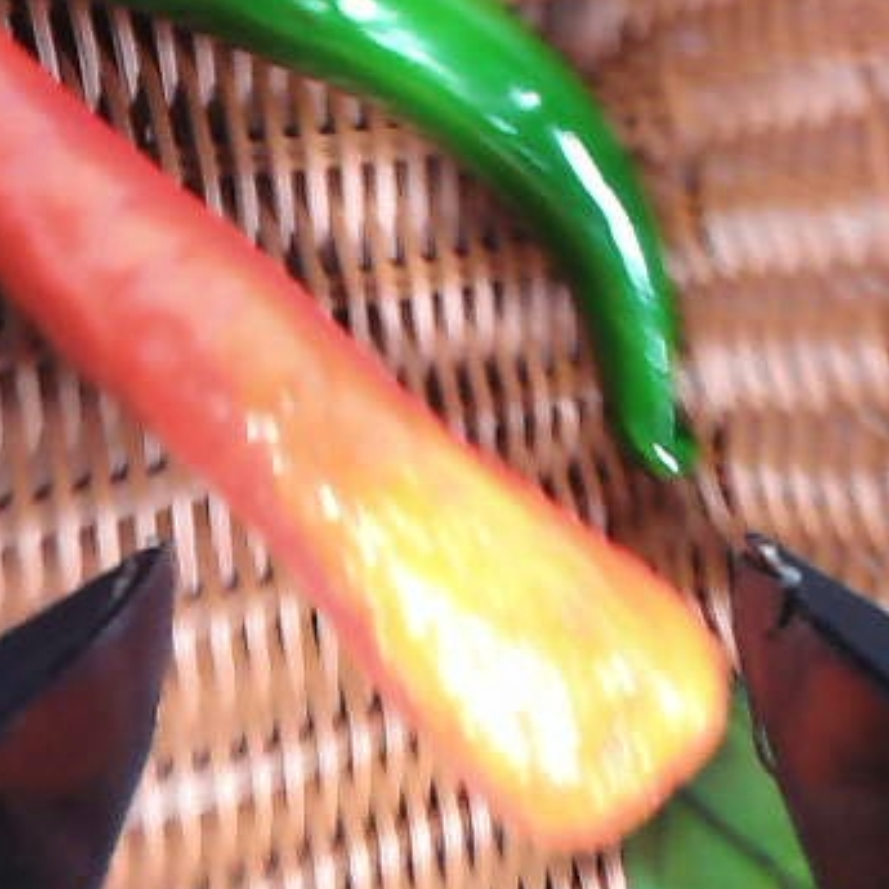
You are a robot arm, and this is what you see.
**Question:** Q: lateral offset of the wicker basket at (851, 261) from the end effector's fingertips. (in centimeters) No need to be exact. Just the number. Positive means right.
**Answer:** 6

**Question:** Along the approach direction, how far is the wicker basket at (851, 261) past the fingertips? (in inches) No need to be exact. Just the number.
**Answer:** 2

